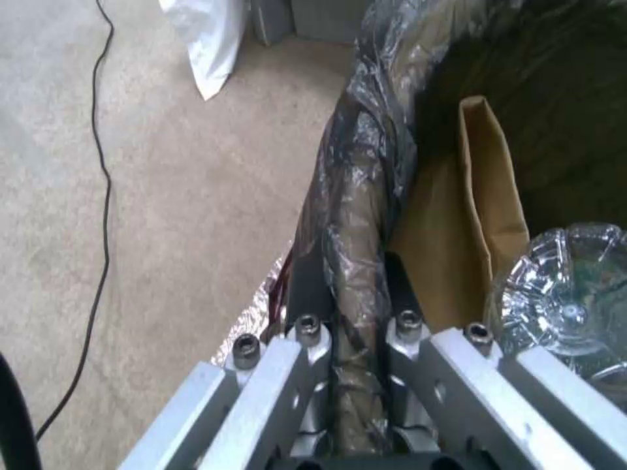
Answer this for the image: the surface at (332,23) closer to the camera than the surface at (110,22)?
yes
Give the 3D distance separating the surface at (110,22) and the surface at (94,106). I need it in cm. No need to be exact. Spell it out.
thirty-two centimetres
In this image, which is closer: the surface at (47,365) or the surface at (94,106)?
the surface at (47,365)
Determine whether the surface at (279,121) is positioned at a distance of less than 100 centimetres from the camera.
yes
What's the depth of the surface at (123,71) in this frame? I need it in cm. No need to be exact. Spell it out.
eighty-six centimetres
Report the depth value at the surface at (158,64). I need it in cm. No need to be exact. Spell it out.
eighty-six centimetres
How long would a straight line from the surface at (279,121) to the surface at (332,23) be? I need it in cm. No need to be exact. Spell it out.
twenty-six centimetres
